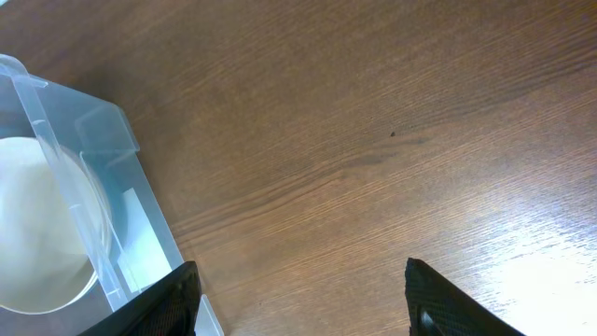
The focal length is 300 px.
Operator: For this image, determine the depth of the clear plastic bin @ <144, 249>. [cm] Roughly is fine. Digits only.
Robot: 39
